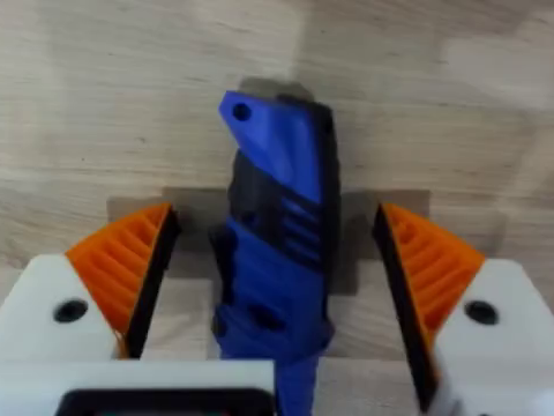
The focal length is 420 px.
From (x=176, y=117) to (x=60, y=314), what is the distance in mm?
98

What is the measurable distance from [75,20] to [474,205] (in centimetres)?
20.1

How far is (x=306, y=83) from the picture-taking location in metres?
0.19

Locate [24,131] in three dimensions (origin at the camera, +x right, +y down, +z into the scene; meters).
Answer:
(-0.115, -0.035, 0.190)

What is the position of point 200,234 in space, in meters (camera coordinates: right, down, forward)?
(-0.038, 0.013, 0.208)

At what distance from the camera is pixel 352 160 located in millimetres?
199

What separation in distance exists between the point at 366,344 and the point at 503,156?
4.66 inches

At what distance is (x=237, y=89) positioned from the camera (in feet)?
0.62

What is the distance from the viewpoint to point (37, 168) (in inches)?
7.68

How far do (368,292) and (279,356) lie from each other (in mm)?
57

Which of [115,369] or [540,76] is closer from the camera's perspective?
[115,369]

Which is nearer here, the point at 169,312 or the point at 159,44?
the point at 159,44

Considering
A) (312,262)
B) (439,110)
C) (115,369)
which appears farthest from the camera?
(439,110)

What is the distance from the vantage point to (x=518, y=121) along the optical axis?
0.20m

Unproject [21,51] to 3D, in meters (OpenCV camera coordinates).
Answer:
(-0.111, -0.068, 0.180)

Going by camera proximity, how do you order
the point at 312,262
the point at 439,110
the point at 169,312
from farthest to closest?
the point at 169,312 → the point at 439,110 → the point at 312,262

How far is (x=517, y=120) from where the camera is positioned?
0.20m

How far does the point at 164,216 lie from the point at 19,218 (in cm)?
7.5

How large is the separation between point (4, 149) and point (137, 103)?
0.07m

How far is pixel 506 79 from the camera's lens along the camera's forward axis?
0.19 metres

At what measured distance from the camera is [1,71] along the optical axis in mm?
182

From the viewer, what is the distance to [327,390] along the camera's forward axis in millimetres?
239
